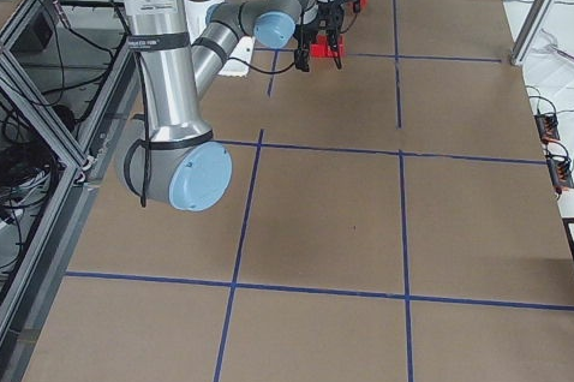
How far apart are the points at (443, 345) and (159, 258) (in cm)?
67.9
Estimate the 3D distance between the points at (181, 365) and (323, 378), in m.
0.297
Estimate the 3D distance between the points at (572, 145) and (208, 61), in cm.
112.9
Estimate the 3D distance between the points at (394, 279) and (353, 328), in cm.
15.0
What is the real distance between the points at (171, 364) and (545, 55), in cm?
156.1
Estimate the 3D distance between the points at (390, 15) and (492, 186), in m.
0.747
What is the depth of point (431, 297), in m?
1.007
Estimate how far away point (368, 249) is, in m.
1.074
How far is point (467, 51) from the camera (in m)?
1.488
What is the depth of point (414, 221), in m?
1.116
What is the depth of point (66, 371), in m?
0.920
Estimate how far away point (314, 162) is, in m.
1.222
